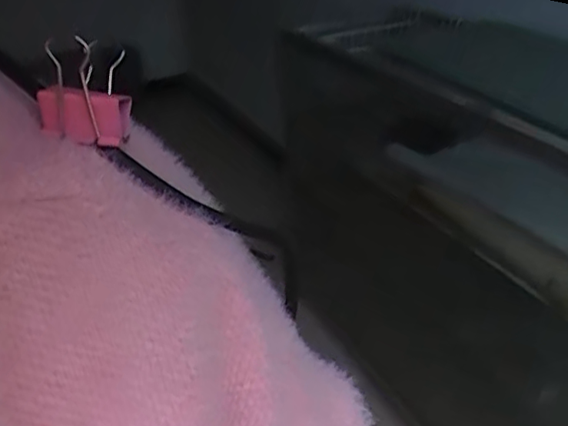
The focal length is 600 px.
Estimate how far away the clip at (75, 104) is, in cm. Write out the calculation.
Opposite edges: (80, 37), (80, 144)
Real size ≈ 3.1 cm
Size in pixels = 144 − 37 = 107 px
Depth = focal length × real size / size in pixels = 600 × 3.1 / 107 = 17.4 cm
